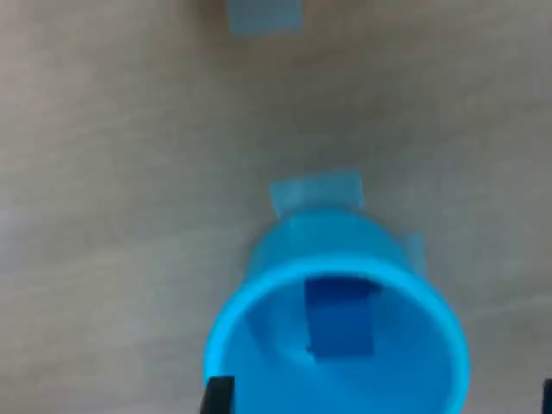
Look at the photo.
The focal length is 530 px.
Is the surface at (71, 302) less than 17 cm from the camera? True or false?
false
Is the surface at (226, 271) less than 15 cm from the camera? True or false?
false
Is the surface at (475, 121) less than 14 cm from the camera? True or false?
false
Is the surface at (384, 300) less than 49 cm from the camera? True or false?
true
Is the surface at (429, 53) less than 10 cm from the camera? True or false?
false
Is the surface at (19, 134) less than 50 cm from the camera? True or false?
true
